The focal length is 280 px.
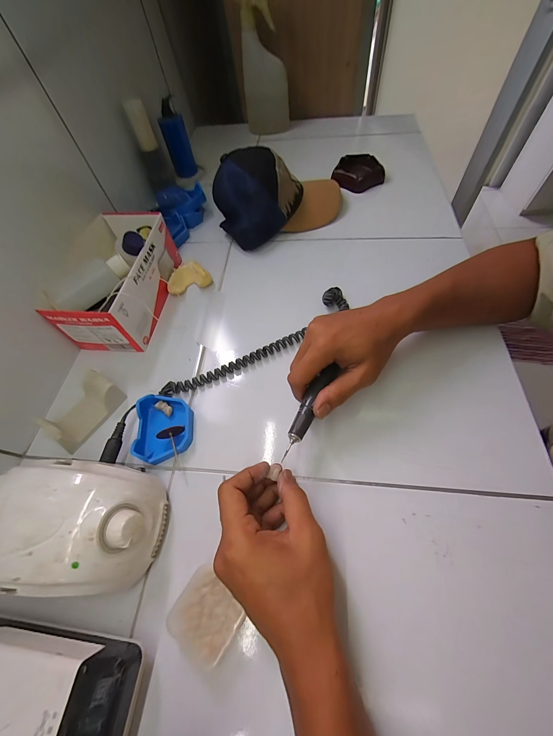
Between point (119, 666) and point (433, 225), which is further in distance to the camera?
point (433, 225)

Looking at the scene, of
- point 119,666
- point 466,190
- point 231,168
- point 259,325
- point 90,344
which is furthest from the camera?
point 466,190

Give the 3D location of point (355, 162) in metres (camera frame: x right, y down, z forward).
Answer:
(0.168, -0.438, 0.595)

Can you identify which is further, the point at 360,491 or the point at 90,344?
the point at 90,344

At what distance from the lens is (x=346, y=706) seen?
17.4cm

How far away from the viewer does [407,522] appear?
0.897 feet

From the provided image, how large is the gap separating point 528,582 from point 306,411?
0.246 meters

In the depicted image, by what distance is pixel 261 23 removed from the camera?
1.948 ft

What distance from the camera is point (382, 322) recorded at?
0.293m

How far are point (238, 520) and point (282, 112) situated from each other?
951 mm

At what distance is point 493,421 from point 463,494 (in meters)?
0.099

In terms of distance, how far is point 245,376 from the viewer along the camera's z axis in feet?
1.220

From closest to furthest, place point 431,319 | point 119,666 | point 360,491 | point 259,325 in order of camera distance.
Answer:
point 119,666
point 360,491
point 431,319
point 259,325

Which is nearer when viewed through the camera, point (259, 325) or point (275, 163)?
point (275, 163)

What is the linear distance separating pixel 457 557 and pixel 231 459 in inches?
9.41

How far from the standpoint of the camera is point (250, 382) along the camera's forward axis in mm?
370

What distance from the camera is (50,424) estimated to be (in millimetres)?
332

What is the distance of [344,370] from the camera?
303 millimetres

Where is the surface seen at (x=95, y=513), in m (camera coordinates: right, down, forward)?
(-0.153, 0.123, 0.237)

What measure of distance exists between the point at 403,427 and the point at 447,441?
4.9cm

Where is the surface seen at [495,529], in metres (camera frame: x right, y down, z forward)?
(0.209, 0.153, 0.266)

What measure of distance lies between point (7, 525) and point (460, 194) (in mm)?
1527

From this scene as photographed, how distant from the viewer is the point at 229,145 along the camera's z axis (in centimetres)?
76.1
